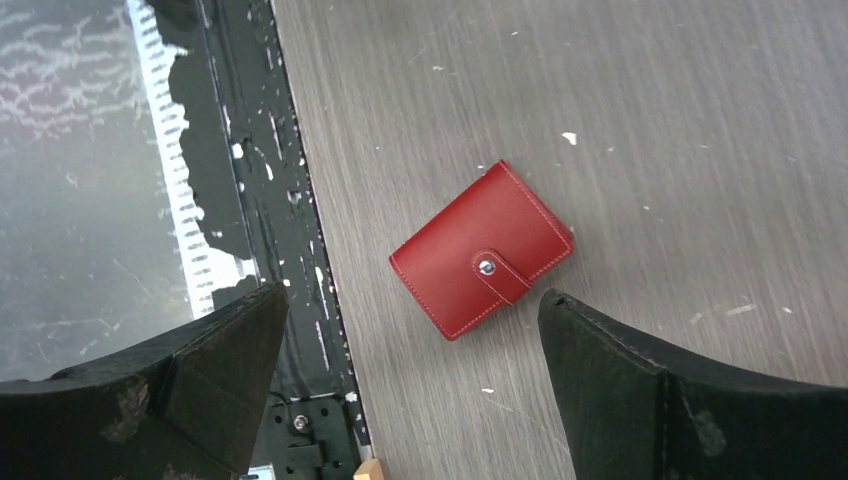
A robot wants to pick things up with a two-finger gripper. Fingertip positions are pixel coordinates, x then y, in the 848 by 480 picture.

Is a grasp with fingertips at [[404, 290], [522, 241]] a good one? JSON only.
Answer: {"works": false, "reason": "finger_hits_object"}

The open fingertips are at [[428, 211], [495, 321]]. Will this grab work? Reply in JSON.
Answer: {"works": true}

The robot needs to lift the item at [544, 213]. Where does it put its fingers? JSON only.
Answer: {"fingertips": [[439, 203], [524, 303]]}

